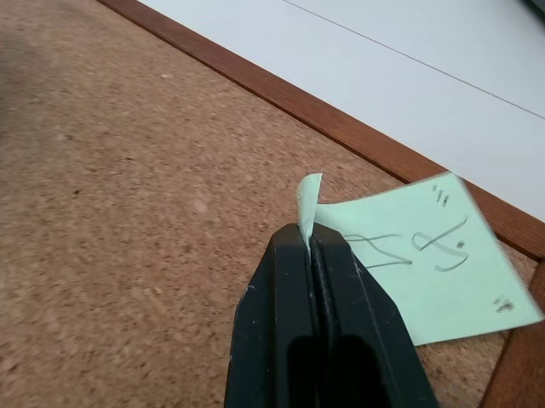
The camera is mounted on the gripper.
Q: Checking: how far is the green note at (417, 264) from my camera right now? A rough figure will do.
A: 0.10 m.
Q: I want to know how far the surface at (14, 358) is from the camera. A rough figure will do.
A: 0.08 m.
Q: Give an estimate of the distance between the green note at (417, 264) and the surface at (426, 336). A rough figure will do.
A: 0.02 m.
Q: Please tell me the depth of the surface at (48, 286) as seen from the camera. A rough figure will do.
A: 0.09 m.
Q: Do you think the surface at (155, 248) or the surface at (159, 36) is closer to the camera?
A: The surface at (155, 248).
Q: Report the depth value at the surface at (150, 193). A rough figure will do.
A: 0.11 m.
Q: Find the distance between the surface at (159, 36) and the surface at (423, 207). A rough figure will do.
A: 0.16 m.
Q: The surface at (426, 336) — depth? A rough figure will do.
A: 0.09 m.
